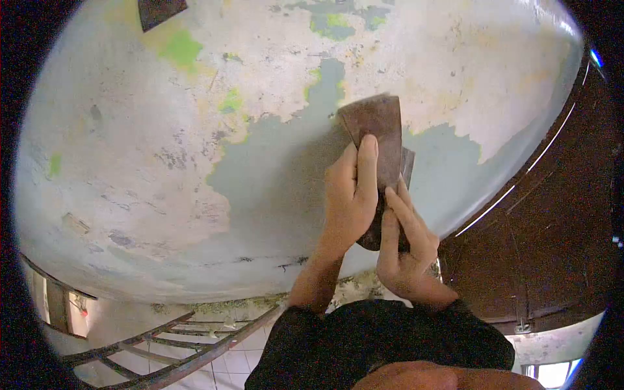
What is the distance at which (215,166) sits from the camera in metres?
0.233

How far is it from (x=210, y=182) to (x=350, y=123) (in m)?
0.202

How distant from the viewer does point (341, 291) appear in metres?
1.363

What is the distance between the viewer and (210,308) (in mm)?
1326

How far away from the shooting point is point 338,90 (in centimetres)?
18.9

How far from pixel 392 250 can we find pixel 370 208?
2.23 inches

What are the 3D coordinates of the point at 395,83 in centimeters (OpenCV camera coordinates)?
(8.6, -12.8, 19.2)

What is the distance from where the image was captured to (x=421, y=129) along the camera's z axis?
26.7 cm

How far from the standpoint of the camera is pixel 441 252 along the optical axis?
56.33 inches

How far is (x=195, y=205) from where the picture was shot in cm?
28.2

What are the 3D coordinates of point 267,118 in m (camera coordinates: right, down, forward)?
(-0.057, -0.082, 0.198)

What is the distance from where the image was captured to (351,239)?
0.770 feet

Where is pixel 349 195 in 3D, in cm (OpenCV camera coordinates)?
(3.2, 0.0, 21.9)

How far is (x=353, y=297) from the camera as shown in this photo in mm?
1341
